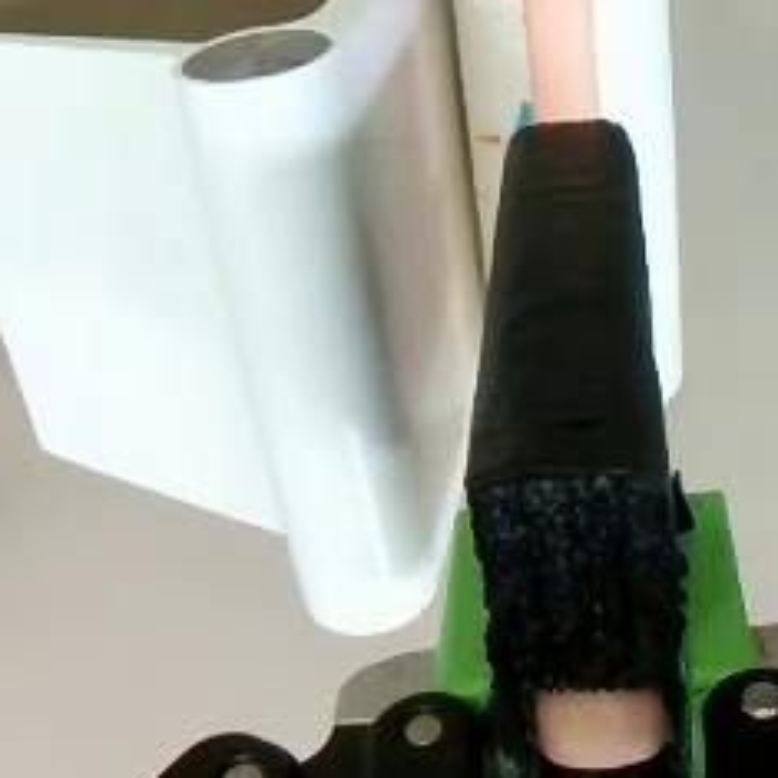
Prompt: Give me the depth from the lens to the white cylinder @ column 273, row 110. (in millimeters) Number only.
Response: 165

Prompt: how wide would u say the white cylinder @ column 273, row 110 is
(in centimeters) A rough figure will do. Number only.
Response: 2

